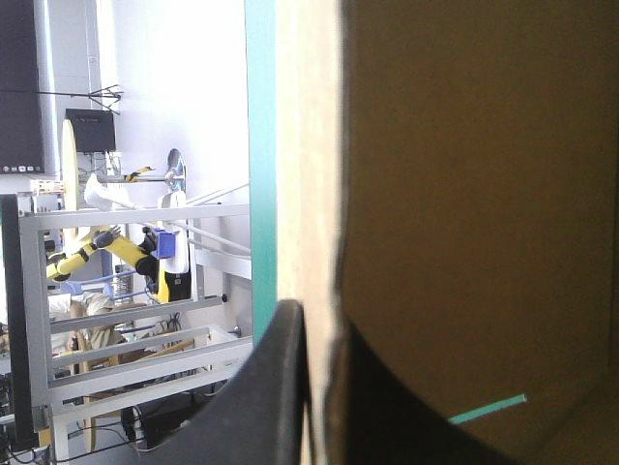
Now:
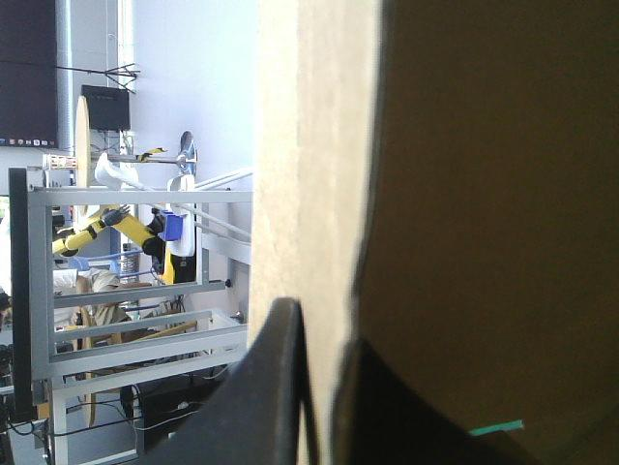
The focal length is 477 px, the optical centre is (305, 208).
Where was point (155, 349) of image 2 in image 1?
[154, 368]
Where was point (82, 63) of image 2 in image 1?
[65, 87]
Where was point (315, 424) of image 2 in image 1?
moved
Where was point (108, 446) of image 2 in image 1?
out of view
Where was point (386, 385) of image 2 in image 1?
on the gripper
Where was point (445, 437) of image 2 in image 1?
on the gripper
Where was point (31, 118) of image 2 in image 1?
[16, 145]
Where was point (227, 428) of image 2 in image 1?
on the gripper
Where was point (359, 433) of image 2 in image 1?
on the gripper
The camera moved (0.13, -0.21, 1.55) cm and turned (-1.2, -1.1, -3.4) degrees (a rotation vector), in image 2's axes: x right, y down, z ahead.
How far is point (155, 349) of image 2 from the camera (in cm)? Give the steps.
Same point in image 1: (154, 368)
Lens distortion: small
Without the rotation = (154, 368) rotated by (1.2, 1.1, 3.4) degrees = (156, 347)
Shift in y = 347 − 349 = -2 px, too small to triangulate
Depth ≈ 130.5 cm
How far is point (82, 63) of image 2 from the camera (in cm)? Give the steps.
Same point in image 1: (65, 87)
Lens distortion: small
Without the rotation = (65, 87) rotated by (1.2, 1.1, 3.4) degrees = (83, 64)
Shift in x = 83 − 82 = 1 px, too small to triangulate
Depth ≈ 396.9 cm
